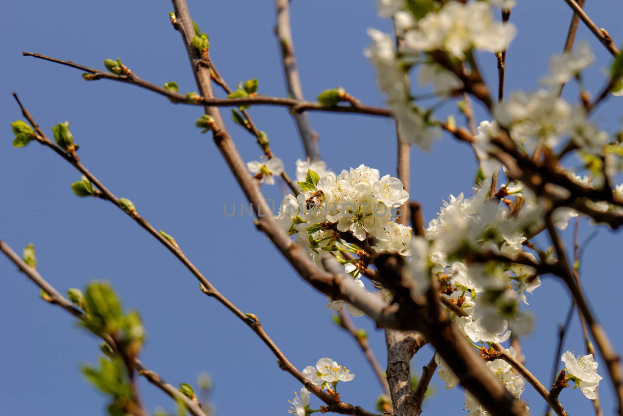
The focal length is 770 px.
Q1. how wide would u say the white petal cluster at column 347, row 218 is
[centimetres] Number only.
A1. 8.5

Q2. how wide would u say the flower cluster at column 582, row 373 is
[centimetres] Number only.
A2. 2.2

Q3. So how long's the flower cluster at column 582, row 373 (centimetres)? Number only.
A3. 3.5

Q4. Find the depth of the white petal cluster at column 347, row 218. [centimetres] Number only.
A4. 49.1

